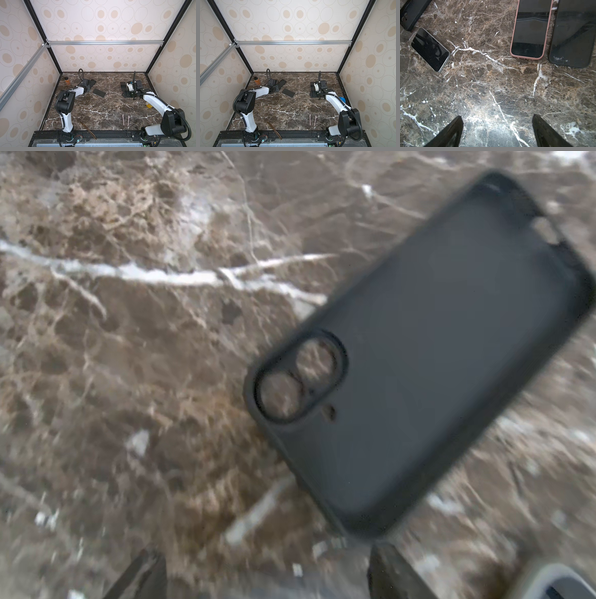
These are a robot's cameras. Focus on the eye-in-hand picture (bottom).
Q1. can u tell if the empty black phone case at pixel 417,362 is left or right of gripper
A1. Right

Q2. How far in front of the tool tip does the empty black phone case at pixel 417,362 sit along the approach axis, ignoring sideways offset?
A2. ~0.061 m

